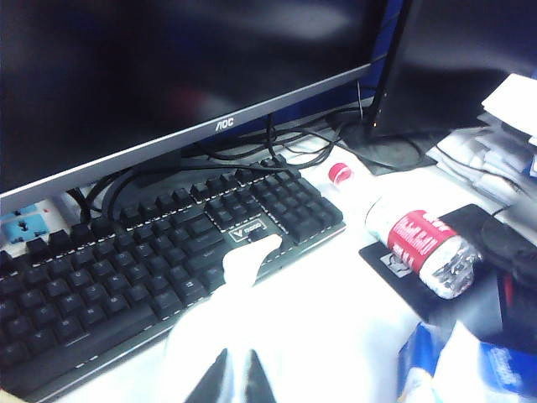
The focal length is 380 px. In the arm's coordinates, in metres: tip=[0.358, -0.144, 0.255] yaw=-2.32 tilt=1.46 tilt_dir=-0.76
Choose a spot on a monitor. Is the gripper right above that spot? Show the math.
Monitor: at (112, 84)
Where the gripper would land: below the picture
Offset right in the picture ~ -0.108 m
Offset up in the picture ~ 0.215 m
Picture right, in the arm's axes = (cos(yaw), sin(yaw)) = (cos(-2.32), sin(-2.32)) = (-0.681, -0.732)
Picture up, in the arm's axes = (-sin(yaw), cos(yaw)) = (0.732, -0.681)
Move = offset right * picture right + offset up * picture up = -0.108 * (-0.681, -0.732) + 0.215 * (0.732, -0.681) = (0.231, -0.067) m
New position = tip + move = (0.358, -0.144) + (0.231, -0.067) = (0.589, -0.211) m
Distance to move = sqrt(0.231**2 + (-0.067)**2) = 0.241 m
Lined up (within 0.02 m)? 0.241 >= 0.02, so no
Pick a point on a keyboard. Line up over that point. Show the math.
Keyboard: at (96, 293)
Where the gripper would land: below the picture
Offset right in the picture ~ -0.130 m
Offset up in the picture ~ 0.162 m
Picture right, in the arm's axes = (cos(yaw), sin(yaw)) = (cos(-2.32), sin(-2.32)) = (-0.681, -0.732)
Picture up, in the arm's axes = (-sin(yaw), cos(yaw)) = (0.732, -0.681)
Move = offset right * picture right + offset up * picture up = -0.130 * (-0.681, -0.732) + 0.162 * (0.732, -0.681) = (0.207, -0.015) m
New position = tip + move = (0.358, -0.144) + (0.207, -0.015) = (0.565, -0.159) m
Distance to move = sqrt(0.207**2 + (-0.015)**2) = 0.208 m
Already lined up (within 0.02 m)? 0.208 >= 0.02, so no
